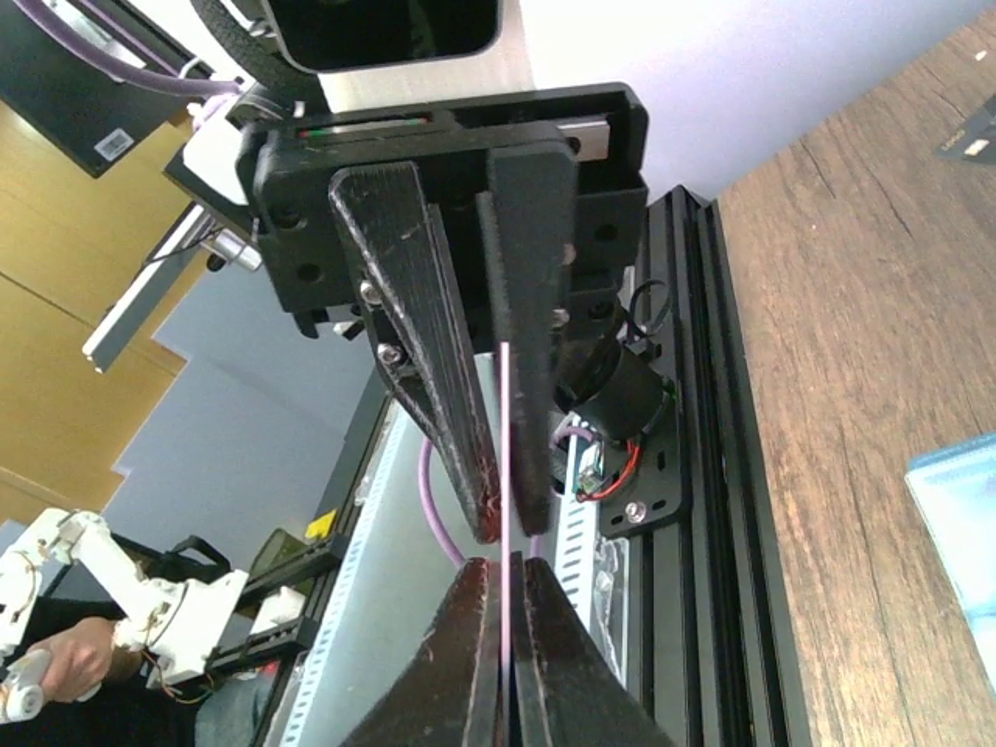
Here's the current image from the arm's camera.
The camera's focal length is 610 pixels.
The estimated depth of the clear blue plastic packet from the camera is 25.3 centimetres.
